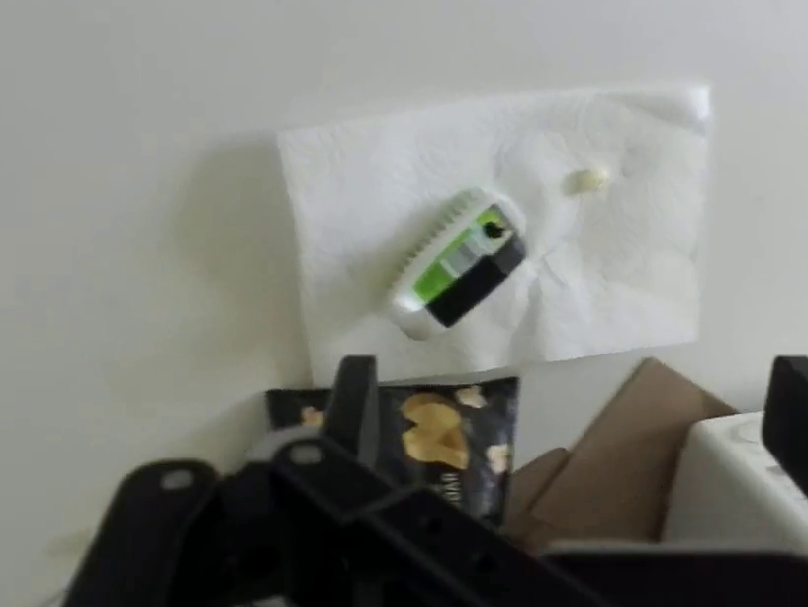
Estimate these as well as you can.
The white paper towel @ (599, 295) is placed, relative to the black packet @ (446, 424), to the right in this shot.
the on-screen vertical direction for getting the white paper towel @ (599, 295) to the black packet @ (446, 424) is down
